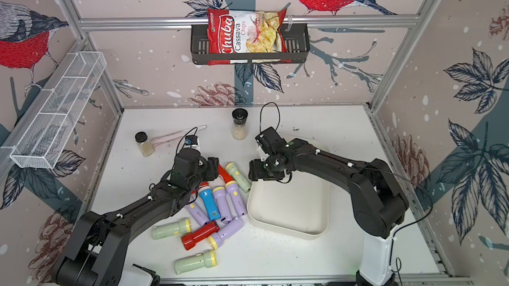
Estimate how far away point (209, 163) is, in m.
0.798
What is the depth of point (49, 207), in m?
0.826
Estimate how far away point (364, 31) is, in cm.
100.0
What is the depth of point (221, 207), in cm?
89.4
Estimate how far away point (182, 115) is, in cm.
123.9
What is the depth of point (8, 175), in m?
0.679
